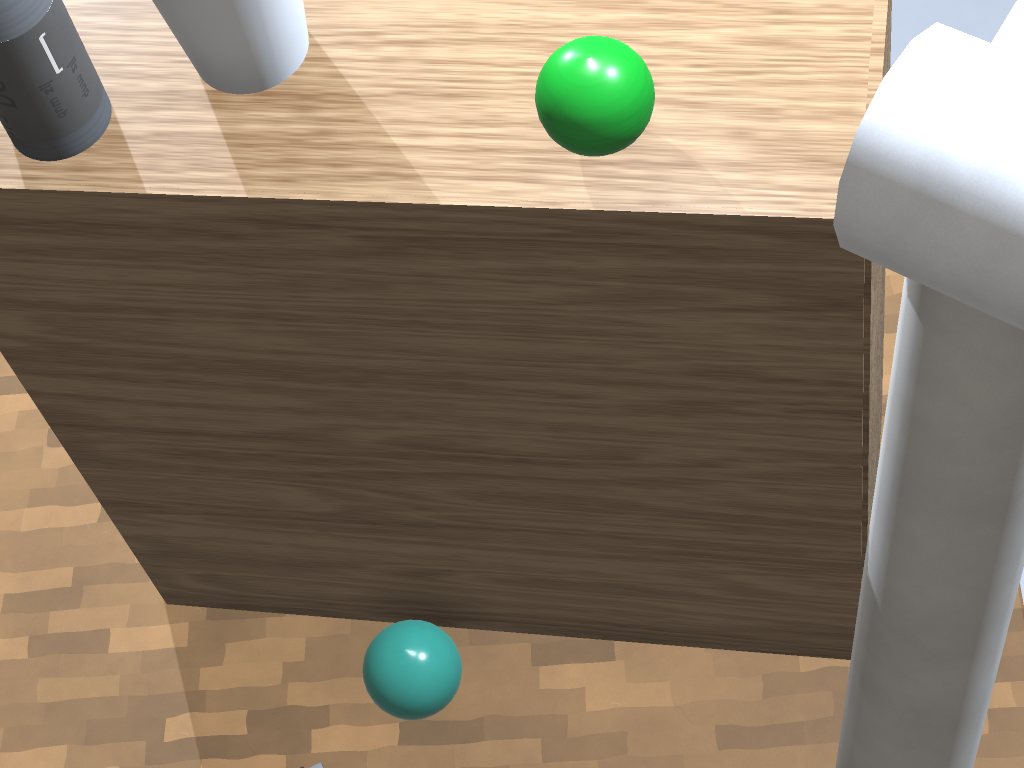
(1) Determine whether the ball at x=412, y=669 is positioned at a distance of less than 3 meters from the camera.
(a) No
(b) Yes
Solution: b
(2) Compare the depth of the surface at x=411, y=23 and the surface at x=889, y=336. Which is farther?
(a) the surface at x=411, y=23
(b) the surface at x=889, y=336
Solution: b
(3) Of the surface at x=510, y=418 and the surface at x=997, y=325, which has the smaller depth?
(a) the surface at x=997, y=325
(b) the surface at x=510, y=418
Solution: a
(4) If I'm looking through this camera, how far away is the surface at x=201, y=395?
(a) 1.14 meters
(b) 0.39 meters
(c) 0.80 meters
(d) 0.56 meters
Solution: a
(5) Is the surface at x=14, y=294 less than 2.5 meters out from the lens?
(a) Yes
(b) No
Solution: a
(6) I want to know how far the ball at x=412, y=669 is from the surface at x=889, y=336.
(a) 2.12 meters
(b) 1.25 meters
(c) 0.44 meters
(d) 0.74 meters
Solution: c
